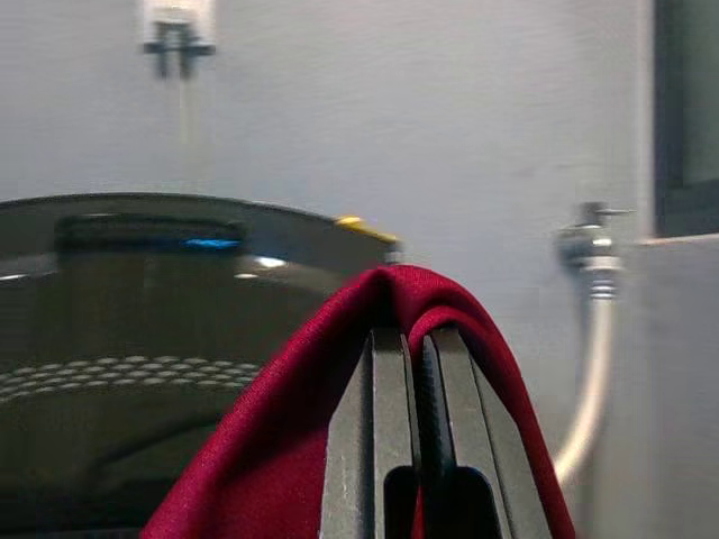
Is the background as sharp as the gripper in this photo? No, the background is blurrier than the gripper.
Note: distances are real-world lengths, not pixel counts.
distance point (674, 316) and point (280, 444)
A rough figure will do. about 61 centimetres
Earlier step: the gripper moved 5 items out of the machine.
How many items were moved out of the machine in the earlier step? 5 items
What distance is there between point (453, 241) and the tap at (590, 241)? A rough figure will do. about 18 centimetres
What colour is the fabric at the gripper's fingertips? The fabric is a deep red.
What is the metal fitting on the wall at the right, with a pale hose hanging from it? A tap
